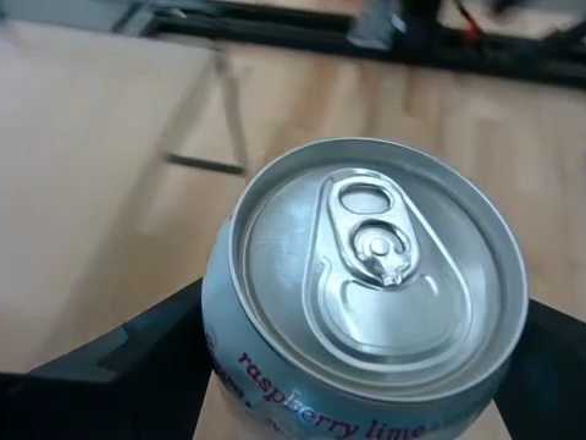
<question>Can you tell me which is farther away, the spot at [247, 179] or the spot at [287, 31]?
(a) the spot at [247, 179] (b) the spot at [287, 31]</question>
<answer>(b) the spot at [287, 31]</answer>
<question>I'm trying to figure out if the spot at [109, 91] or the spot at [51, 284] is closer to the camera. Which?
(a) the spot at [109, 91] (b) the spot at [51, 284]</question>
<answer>(b) the spot at [51, 284]</answer>
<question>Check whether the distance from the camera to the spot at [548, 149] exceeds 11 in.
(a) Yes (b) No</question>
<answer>(a) Yes</answer>
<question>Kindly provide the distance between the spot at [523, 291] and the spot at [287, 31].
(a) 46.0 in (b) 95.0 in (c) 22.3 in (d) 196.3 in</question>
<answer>(c) 22.3 in</answer>
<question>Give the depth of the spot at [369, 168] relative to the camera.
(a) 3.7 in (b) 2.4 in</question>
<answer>(a) 3.7 in</answer>
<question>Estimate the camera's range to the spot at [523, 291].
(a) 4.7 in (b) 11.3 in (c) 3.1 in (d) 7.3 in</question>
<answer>(c) 3.1 in</answer>
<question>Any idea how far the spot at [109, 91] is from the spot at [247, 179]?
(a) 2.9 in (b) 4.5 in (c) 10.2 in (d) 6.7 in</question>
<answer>(d) 6.7 in</answer>
